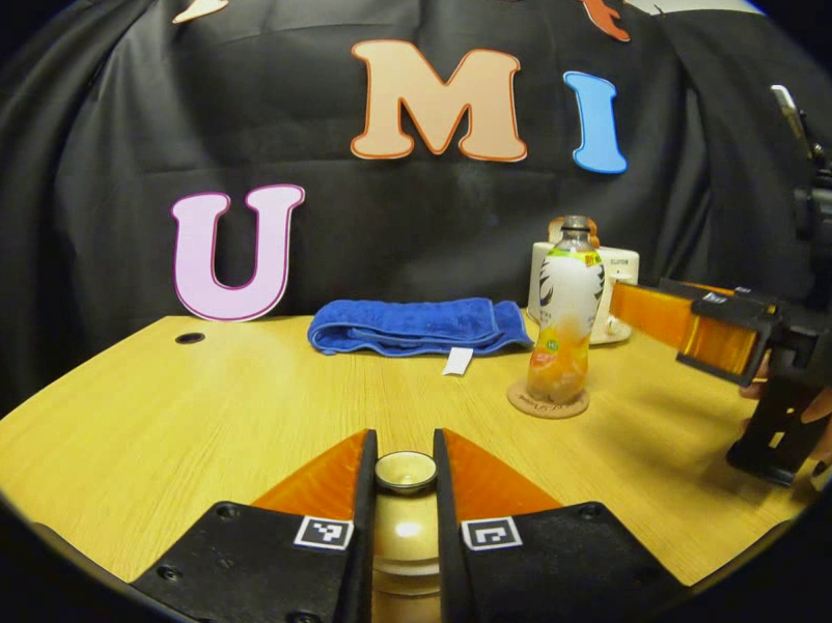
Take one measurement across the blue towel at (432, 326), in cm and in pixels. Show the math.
Real size ≈ 34.4 cm
Edges: (309, 329), (523, 325)
Size in the image = √((523 - 309)² + (329 - 325)²) = 214 px
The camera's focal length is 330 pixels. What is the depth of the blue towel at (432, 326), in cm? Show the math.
Depth = focal length × real size / size in the image = 330 × 34.4 / 214 = 53.0 cm
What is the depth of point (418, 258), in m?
0.645
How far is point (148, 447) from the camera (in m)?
0.194
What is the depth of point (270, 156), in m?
0.565
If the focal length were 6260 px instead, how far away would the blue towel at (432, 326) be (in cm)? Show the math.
Depth = focal length × real size / size in the image = 6260 × 34.4 / 214 = 1006.3 cm
